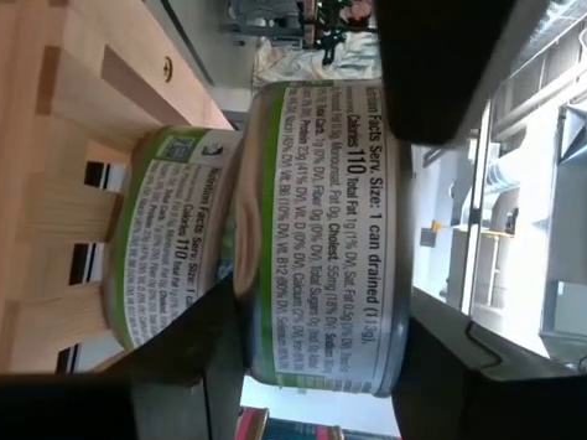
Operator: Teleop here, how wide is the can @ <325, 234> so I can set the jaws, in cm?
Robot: 3.5 centimeters or so.
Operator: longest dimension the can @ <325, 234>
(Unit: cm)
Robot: Approximately 6.6 centimeters.
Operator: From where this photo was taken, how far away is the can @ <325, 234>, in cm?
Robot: Roughly 7.8 centimeters.
